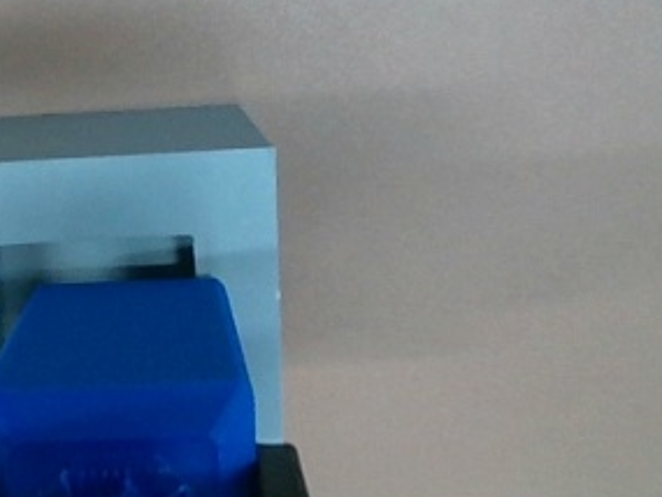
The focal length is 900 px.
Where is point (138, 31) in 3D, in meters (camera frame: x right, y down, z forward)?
(-0.060, -0.068, 0.272)

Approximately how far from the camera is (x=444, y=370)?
325mm

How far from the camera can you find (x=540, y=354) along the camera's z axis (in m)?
0.330

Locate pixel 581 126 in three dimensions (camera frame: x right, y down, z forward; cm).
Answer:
(8.2, -4.1, 31.0)

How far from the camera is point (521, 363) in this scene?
0.330 meters

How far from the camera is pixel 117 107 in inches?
10.93

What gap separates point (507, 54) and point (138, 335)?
0.574ft

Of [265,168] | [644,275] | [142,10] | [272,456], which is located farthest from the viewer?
[644,275]

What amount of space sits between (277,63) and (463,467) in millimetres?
159

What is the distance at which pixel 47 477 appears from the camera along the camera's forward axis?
14.3cm

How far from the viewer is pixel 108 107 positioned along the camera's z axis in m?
0.277

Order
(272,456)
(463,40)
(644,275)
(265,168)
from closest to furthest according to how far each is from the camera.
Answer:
(272,456) → (265,168) → (463,40) → (644,275)

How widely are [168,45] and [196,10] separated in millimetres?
14

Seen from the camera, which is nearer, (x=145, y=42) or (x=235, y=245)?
(x=235, y=245)

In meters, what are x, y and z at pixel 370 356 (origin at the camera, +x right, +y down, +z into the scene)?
(0.012, 0.036, 0.318)

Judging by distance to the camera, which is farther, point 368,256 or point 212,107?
point 368,256

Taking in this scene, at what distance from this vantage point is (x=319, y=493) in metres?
0.329

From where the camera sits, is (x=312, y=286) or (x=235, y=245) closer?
(x=235, y=245)

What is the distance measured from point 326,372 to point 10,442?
0.184 meters

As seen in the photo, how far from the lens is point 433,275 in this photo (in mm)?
314

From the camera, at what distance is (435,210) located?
30.8 cm

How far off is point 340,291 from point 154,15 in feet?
0.364

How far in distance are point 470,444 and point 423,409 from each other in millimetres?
22
